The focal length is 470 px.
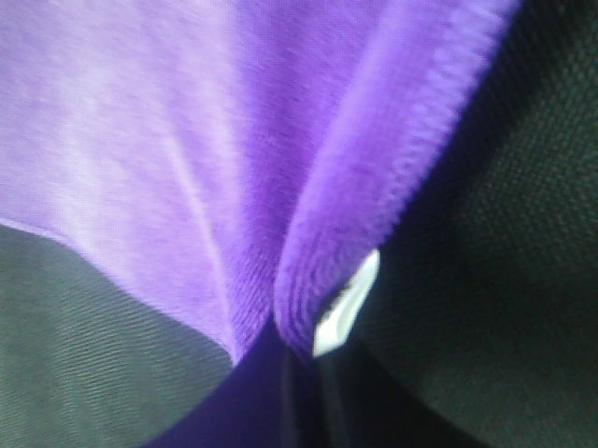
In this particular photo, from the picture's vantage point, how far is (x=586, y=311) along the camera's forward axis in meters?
0.098

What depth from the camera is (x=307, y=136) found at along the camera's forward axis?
125mm

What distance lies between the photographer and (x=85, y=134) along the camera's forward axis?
0.166 metres

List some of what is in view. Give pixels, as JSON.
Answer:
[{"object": "small white tag", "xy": [347, 303]}]

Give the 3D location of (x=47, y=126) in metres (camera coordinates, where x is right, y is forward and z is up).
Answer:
(-0.092, 0.171, 0.030)

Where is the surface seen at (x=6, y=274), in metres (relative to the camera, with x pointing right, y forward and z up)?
(-0.138, 0.223, -0.032)

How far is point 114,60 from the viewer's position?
15.2cm

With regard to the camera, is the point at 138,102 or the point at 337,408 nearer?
the point at 337,408

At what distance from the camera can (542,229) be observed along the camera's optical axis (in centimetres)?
9.9

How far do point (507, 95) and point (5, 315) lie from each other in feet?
0.811

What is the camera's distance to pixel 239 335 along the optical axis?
5.76 inches

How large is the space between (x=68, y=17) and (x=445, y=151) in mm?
127

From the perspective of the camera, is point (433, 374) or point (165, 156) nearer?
point (433, 374)

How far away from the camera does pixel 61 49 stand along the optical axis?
0.521 feet

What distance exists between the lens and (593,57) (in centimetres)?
8.8

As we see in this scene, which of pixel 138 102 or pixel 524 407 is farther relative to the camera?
pixel 138 102

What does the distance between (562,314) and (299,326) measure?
0.056 meters

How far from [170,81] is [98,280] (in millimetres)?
88
